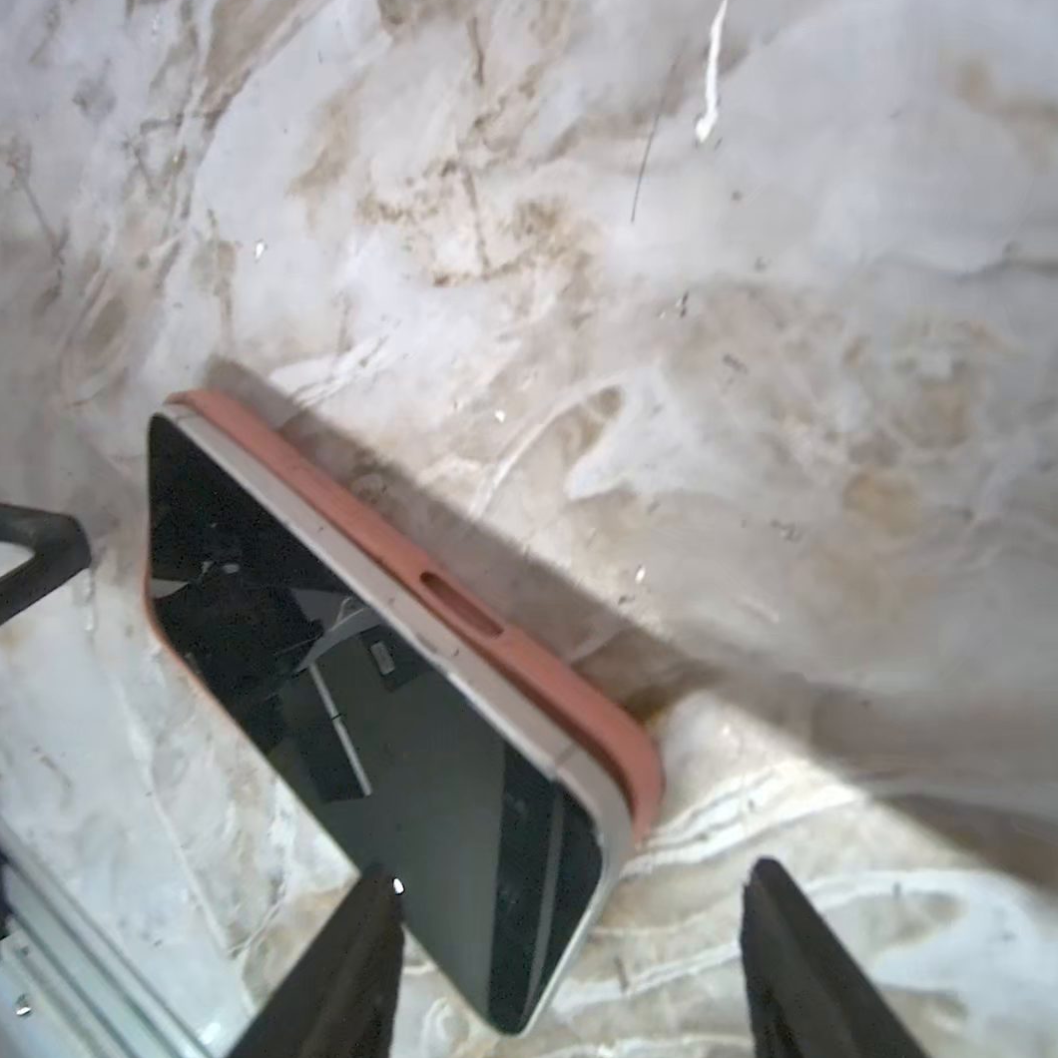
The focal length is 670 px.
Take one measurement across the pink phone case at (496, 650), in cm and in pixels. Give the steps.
Actual span ≈ 13.5 cm
Edge pixels: (230, 397), (659, 805)
Span in pixels = √((659 - 230)² + (805 - 397)²) = 592 px
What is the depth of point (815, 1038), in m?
0.068
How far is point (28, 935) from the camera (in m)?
0.318
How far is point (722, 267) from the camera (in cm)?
10.6
